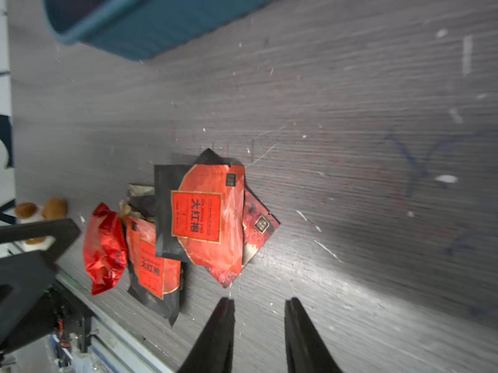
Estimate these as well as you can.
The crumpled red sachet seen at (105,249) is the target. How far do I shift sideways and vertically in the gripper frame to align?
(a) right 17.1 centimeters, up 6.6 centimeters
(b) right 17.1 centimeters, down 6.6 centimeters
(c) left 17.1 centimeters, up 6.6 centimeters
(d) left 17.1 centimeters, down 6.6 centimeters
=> (d) left 17.1 centimeters, down 6.6 centimeters
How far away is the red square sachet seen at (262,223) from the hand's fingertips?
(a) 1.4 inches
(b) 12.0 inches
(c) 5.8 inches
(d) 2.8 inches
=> (d) 2.8 inches
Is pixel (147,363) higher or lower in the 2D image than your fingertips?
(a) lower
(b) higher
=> (a) lower
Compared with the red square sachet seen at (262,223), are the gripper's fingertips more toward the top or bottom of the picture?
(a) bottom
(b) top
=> (a) bottom
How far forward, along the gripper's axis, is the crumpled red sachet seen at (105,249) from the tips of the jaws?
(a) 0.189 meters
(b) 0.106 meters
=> (b) 0.106 meters
